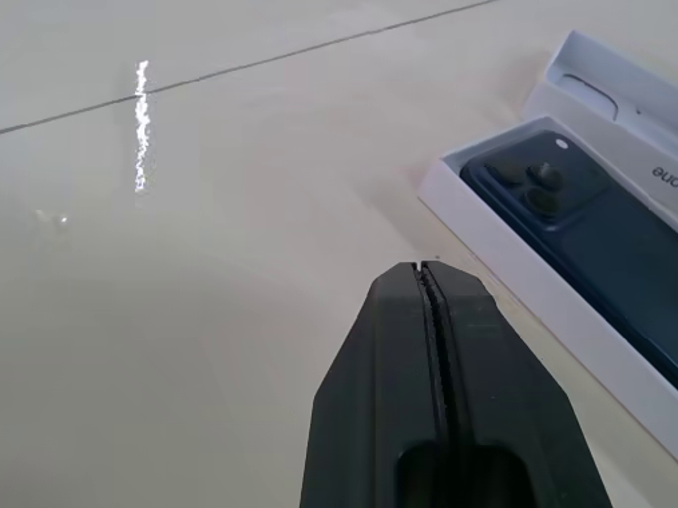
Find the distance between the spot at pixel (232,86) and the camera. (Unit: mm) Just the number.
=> 225
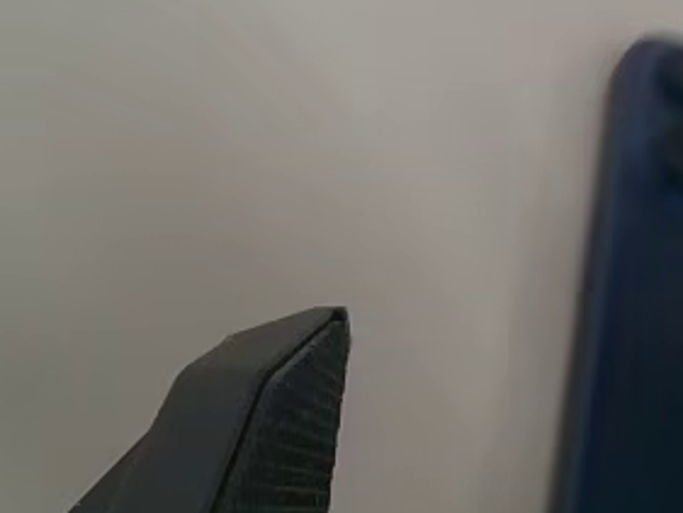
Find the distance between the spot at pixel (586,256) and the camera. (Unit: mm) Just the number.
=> 152
